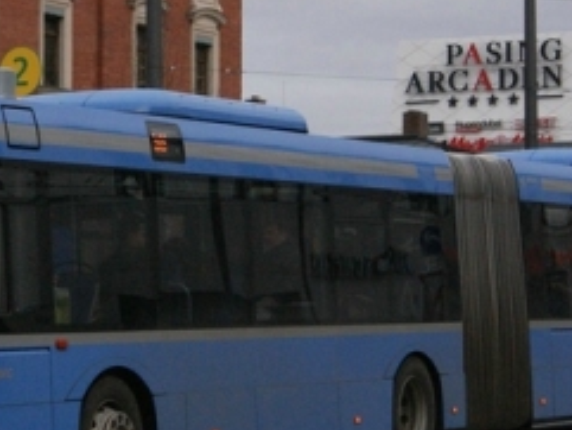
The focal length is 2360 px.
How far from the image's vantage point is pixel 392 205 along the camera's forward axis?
2159 cm

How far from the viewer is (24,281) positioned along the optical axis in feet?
52.6

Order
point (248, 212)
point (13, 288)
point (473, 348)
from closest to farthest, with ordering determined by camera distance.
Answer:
point (13, 288) < point (248, 212) < point (473, 348)

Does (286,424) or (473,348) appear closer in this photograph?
(286,424)

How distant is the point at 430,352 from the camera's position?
21.9 metres

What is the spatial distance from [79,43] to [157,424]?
3597cm

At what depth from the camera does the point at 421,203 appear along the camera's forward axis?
72.8ft

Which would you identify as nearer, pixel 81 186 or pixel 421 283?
pixel 81 186

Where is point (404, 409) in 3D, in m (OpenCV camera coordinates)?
(1.07, 1.76, 21.55)

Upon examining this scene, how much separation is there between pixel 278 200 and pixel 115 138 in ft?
8.45

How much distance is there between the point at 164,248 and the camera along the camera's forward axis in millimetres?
17723

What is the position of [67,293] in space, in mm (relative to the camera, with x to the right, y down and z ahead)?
(-1526, 550, 16505)

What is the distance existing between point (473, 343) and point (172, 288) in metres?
5.67

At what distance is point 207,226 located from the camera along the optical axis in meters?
18.3

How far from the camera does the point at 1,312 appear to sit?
15.7 meters

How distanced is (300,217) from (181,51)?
35.9 metres

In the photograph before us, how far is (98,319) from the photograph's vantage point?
16.8 metres

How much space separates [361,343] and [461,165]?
128 inches

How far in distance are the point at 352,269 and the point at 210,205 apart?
2.59 m

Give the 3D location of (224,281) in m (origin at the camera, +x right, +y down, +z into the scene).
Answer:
(-0.48, 0.52, 18.58)

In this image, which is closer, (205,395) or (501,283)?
(205,395)

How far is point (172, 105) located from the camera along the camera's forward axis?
18415 mm

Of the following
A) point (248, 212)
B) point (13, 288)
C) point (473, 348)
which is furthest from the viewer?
point (473, 348)
